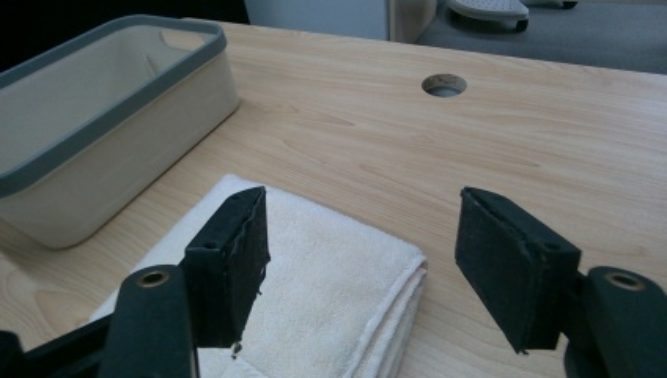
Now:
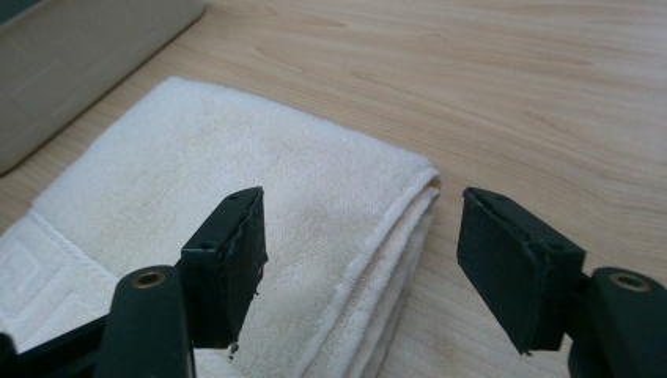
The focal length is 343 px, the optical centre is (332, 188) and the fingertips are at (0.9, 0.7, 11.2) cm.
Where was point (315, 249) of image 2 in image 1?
[344, 312]
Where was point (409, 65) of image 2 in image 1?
[404, 161]
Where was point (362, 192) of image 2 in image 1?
[375, 273]
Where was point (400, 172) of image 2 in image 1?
[400, 258]
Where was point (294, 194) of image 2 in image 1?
[328, 272]
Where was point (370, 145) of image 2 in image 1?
[379, 237]
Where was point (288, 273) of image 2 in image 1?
[325, 328]
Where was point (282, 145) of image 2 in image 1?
[317, 235]
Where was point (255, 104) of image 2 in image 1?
[296, 203]
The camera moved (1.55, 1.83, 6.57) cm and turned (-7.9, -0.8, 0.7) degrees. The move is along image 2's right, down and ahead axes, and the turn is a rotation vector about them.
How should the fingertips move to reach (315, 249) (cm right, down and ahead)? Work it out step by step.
Same point in image 1: (344, 312)
Lens distortion: small
Without the rotation = (344, 312) rotated by (7.9, 0.8, -0.7) degrees = (349, 261)
Parallax in x = 349 - 315 = 34 px
Pixels from centre = 349 - 332 = 17 px
Depth = (focal length * move right - pixels from centre * move ahead) / parallax = (343 * 1.55 - 17 * 6.57) / 34 = (531.65 - 111.69) / 34 = 419.96 / 34 = 12.4 cm
Right of the camera = (x - centre x) * depth / focal length = (315 - 332) * 12.4 / 343 = -0.6 cm
Down from the camera = (y - centre y) * depth / focal length = (249 - 188) * 12.4 / 343 = 2.2 cm
From the fingertips = (right, down, depth) - fingertips = (-0.6, 2.2, 12.4) - (0.9, 0.7, 11.2) = (-1.5, 1.5, 1.2) cm
Is that point where the fingertips would close? no
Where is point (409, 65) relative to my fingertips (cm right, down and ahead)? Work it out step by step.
Same point in image 1: (404, 161)
Lens distortion: small
Without the rotation = (404, 161) rotated by (7.9, 0.8, -0.7) degrees = (410, 111)
Parallax in y = 111 - 65 = 46 px
Pixels from centre = 111 - 188 = -77 px
Depth = (focal length * move down - pixels from centre * move ahead) / parallax = (343 * 1.83 - (-77) * 6.57) / 46 = (627.69 - (-505.89)) / 46 = 1133.58 / 46 = 24.6 cm
Right of the camera = (x - centre x) * depth / focal length = (409 - 332) * 24.6 / 343 = 5.5 cm
Down from the camera = (y - centre y) * depth / focal length = (65 - 188) * 24.6 / 343 = -8.8 cm
From the fingertips = (right, down, depth) - fingertips = (5.5, -8.8, 24.6) - (0.9, 0.7, 11.2) = (4.6, -9.5, 13.4) cm
Is that point where the fingertips would close? no
